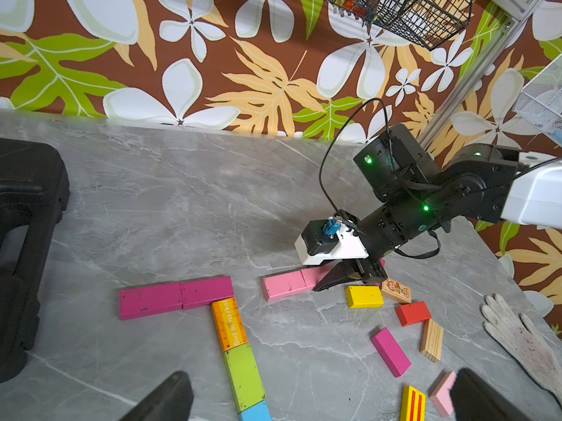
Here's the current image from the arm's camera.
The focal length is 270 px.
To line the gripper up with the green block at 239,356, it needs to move 9.4 cm left.
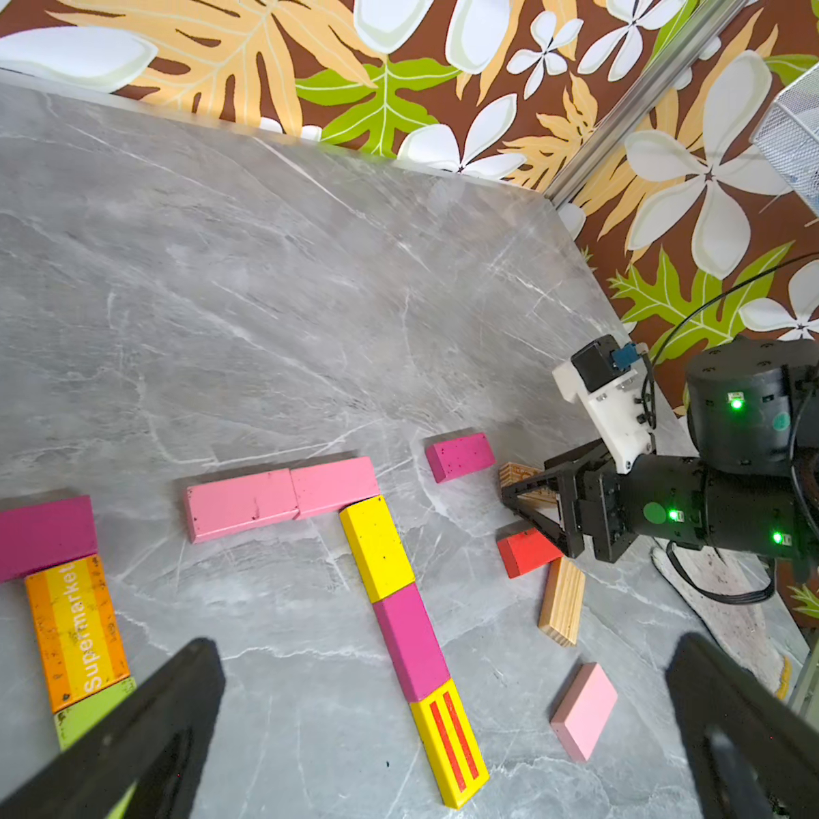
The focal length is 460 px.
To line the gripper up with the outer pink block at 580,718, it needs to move 10.2 cm right.
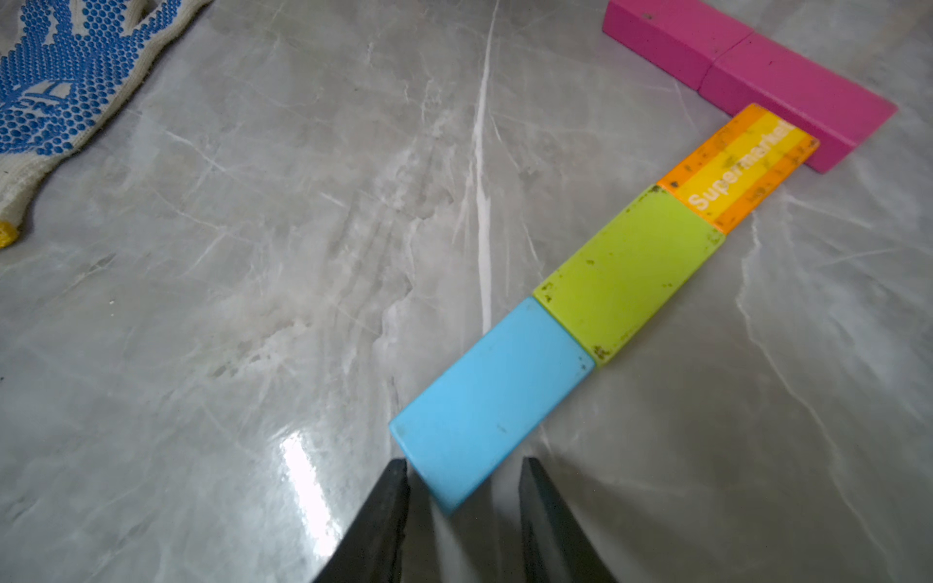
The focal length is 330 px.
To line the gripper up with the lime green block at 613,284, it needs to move 4.7 cm right.
